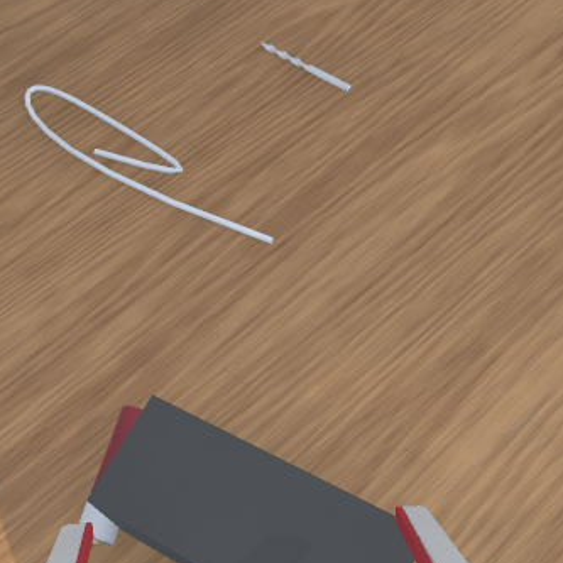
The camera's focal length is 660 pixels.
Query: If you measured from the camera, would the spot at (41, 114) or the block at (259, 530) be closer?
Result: The block at (259, 530) is closest.
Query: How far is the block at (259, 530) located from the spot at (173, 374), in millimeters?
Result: About 95 mm, straight-line.
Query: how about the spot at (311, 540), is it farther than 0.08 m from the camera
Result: yes
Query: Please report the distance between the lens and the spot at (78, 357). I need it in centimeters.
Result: The camera is 27.6 cm from the spot at (78, 357).
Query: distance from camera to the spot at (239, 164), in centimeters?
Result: Roughly 32.9 cm.
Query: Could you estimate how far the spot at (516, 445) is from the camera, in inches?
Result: 10.0 in or so.
